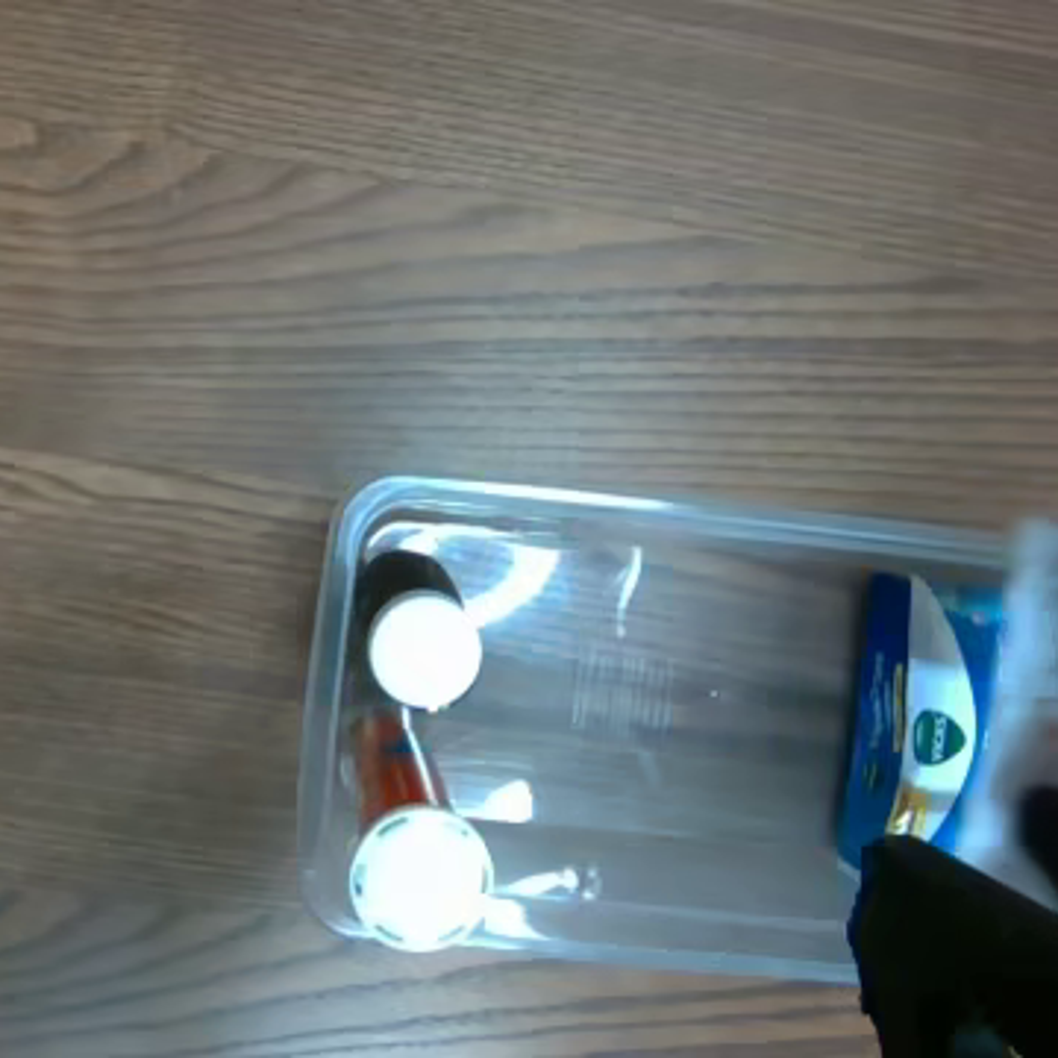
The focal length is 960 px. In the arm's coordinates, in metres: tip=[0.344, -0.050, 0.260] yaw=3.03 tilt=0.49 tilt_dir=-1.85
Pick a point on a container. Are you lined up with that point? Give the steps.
Container: pixel (636, 750)
Where the gripper would land: (329, 638)
Error right in the image ≈ 0.120 m
Error up in the image ≈ -0.043 m
Image right, in the arm's axes = (cos(yaw), sin(yaw)) = (cos(3.03), sin(3.03)) = (-0.994, 0.111)
Image up, in the arm's axes = (-sin(yaw), cos(yaw)) = (-0.111, -0.994)
Move = error right × image right + error up × image up = 0.120 × (-0.994, 0.111) + (-0.043) × (-0.111, -0.994) = (-0.115, 0.056) m
Goal = tip + move = (0.344, -0.050) + (-0.115, 0.056) = (0.229, 0.006) m
Length of the move = √((-0.115)² + 0.056²) = 0.128 m
Lined up (within 0.02 m)? 0.128 ≥ 0.02, so no
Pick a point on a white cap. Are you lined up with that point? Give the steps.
White cap: pixel (421, 862)
Where the gripper would land: (329, 638)
Error right in the image ≈ 0.013 m
Error up in the image ≈ -0.026 m
Image right, in the arm's axes = (cos(yaw), sin(yaw)) = (cos(3.03), sin(3.03)) = (-0.994, 0.111)
Image up, in the arm's axes = (-sin(yaw), cos(yaw)) = (-0.111, -0.994)
Move = error right × image right + error up × image up = 0.013 × (-0.994, 0.111) + (-0.026) × (-0.111, -0.994) = (-0.010, 0.027) m
Goal = tip + move = (0.344, -0.050) + (-0.010, 0.027) = (0.334, -0.023) m
Length of the move = √((-0.010)² + 0.027²) = 0.029 m
Lined up (within 0.02 m)? 0.029 ≥ 0.02, so no
